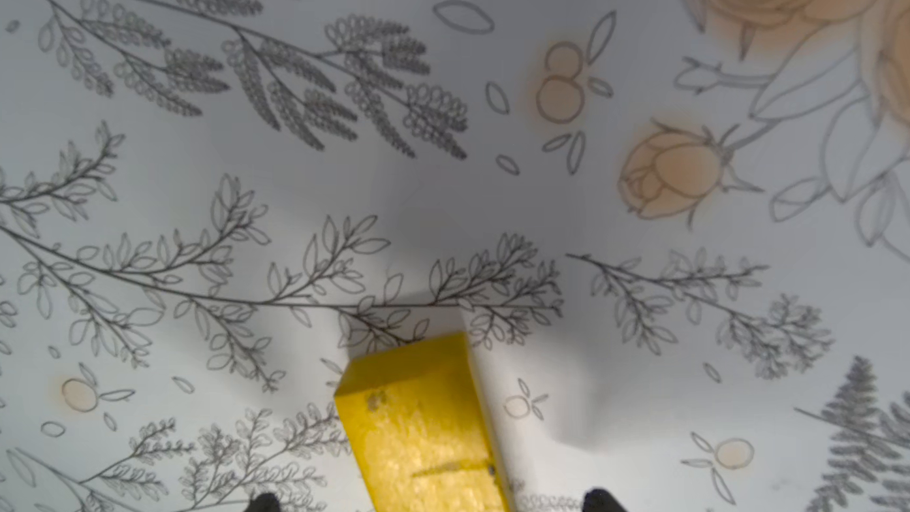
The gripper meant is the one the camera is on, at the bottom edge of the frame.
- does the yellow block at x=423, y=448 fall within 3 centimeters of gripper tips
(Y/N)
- Y
